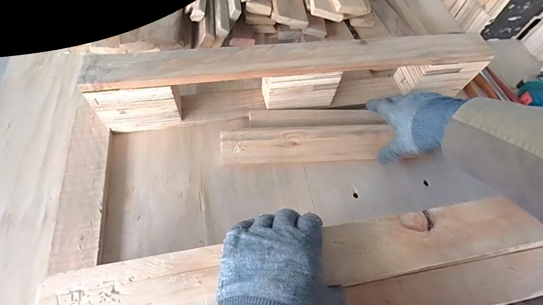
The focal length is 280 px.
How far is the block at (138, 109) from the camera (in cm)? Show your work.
Endpoints: (90, 106), (181, 100)
Actual span ≈ 14.8 cm
Span in the image = √((181 − 90)² + (106 − 100)²) = 91 px
Depth = focal length × actual span ÷ span in the image = 280 × 14.8 ÷ 91 = 45.5 cm
